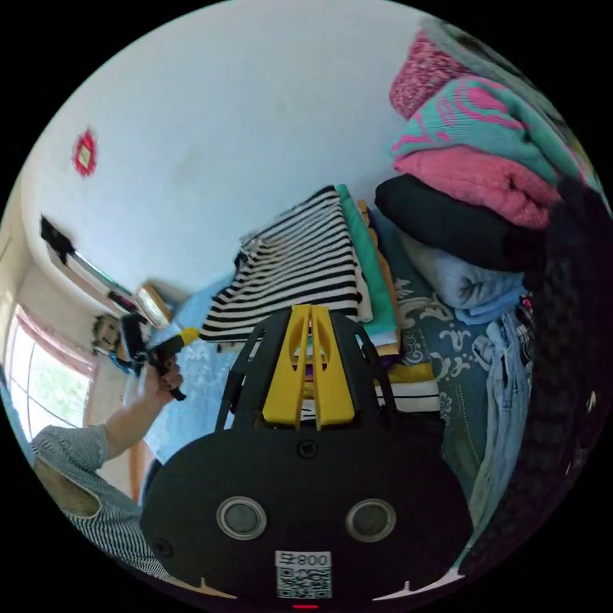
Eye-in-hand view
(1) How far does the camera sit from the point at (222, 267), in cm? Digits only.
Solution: 96.2
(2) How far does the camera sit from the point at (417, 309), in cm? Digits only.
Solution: 32.2
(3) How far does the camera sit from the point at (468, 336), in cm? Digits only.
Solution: 23.9
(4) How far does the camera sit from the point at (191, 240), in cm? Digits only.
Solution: 81.1
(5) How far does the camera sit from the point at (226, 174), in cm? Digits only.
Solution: 55.6
